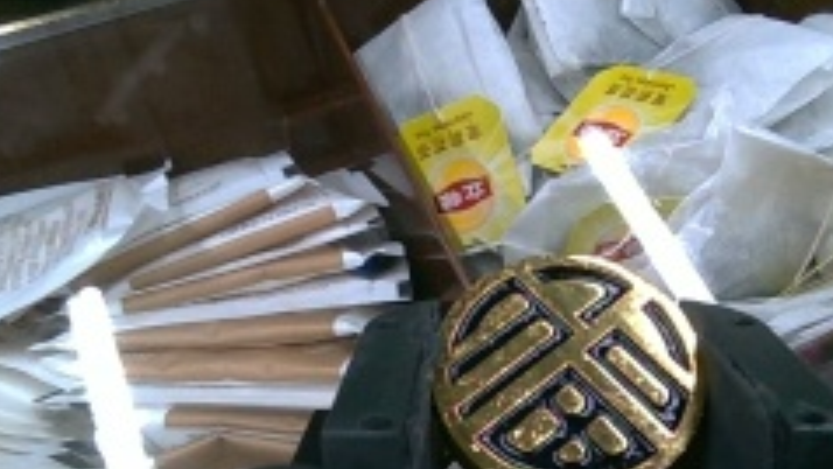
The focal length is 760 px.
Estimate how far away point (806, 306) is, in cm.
13.3
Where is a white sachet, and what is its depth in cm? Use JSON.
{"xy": [439, 57], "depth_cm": 17.5}
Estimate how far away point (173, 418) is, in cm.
12.0
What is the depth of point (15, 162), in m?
0.18
